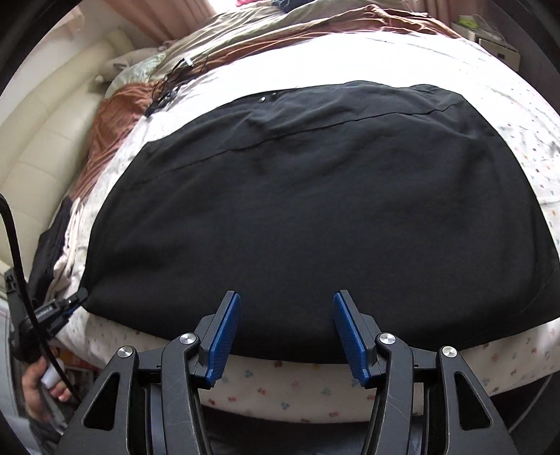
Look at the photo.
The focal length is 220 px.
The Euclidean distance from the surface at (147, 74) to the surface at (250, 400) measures 49.0 inches.
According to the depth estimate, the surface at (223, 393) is 5.4 inches from the camera.
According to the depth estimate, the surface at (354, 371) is 2.9 inches from the camera.
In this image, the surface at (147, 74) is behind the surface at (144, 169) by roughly 16.9 inches.
